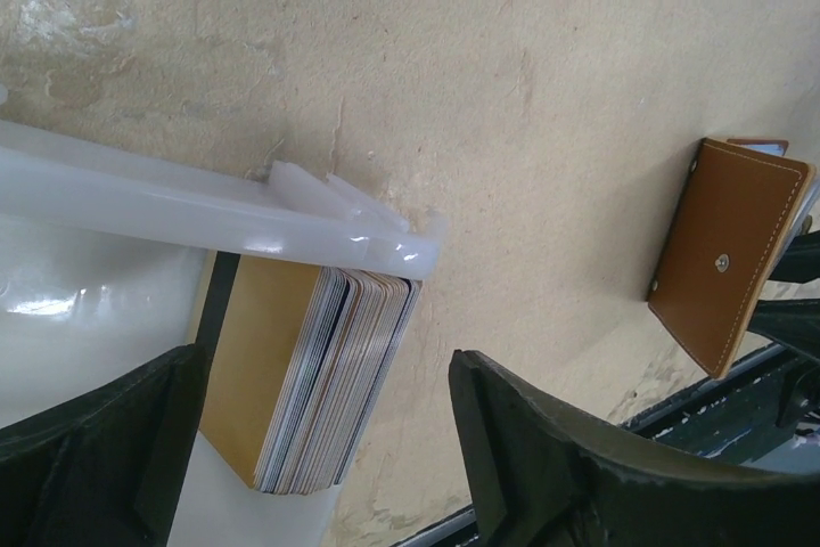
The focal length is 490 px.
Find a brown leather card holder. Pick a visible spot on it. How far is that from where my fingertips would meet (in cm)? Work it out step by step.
Where the fingertips would meet: pixel (327, 358), depth ≈ 14.8 cm
Brown leather card holder: pixel (746, 185), depth ≈ 22.4 cm
Forward = object depth - fingertip depth = 22.4 - 14.8 = 7.6 cm
Right of the fingertips ≈ 19.0 cm
Down from the fingertips ≈ -6.7 cm
Total distance = sqrt(forward^2 + right^2 + down^2) = sqrt(7.6^2 + 19.0^2 + (-6.7)^2) = 21.5 cm
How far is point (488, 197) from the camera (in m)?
0.223
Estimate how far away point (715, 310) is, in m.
0.238
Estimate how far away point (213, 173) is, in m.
0.170
